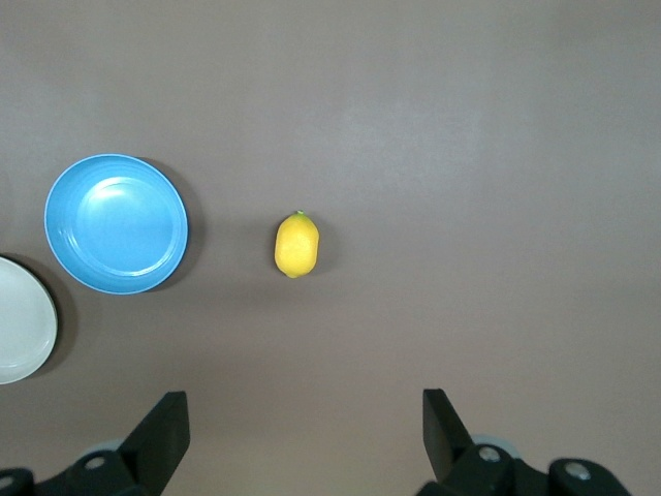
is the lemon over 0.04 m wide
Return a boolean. true
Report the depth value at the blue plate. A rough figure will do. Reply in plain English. Estimated at 0.57 m.
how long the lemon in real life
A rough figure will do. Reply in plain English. I'd guess 0.09 m.
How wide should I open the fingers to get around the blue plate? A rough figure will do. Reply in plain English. About 0.20 m across.
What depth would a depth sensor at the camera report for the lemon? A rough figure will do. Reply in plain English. 0.53 m.
